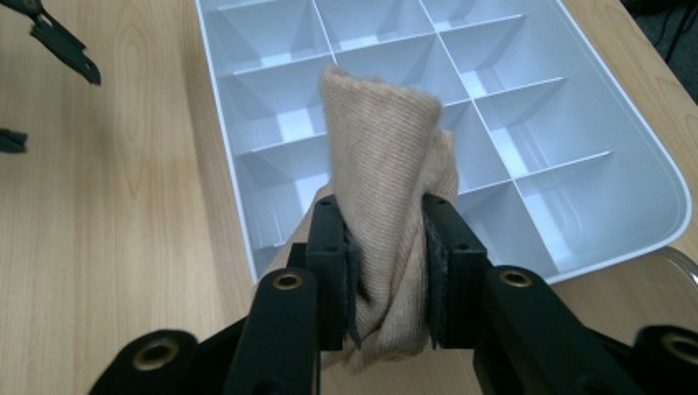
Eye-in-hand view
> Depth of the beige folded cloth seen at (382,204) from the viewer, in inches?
3.0 in
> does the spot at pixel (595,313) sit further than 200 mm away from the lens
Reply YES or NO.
YES
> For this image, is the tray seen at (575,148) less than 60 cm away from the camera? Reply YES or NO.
YES
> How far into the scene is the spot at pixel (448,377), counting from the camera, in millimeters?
226 mm
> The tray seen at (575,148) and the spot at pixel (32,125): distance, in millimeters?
420 mm
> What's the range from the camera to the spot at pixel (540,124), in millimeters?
281 mm
